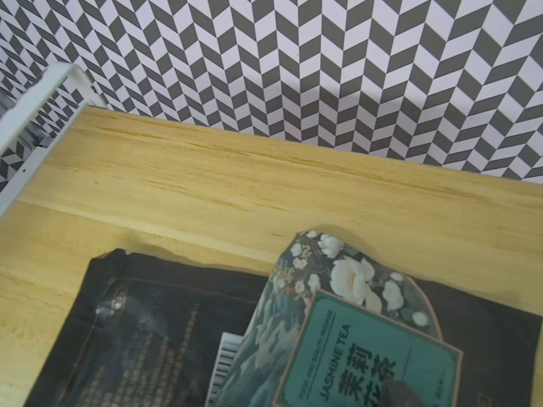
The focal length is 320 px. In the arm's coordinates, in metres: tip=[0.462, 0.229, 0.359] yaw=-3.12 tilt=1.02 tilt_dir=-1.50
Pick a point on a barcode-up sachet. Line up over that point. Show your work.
Barcode-up sachet: at (229, 346)
Where the gripper would land: (272, 396)
Gap right in the image: about -0.016 m
Gap up in the image: about 0.014 m
Image right, in the arm's axes = (cos(yaw), sin(yaw)) = (cos(-3.12), sin(-3.12)) = (-1.000, -0.022)
Image up, in the arm's axes = (-sin(yaw), cos(yaw)) = (0.022, -1.000)
Move = gap right * image right + gap up * image up = -0.016 * (-1.000, -0.022) + 0.014 * (0.022, -1.000) = (0.016, -0.014) m
New position = tip + move = (0.462, 0.229) + (0.016, -0.014) = (0.478, 0.215) m
Length of the move = sqrt(0.016^2 + (-0.014)^2) = 0.021 m
Lined up to begin with (within 0.02 m)? 0.021 >= 0.02, so no
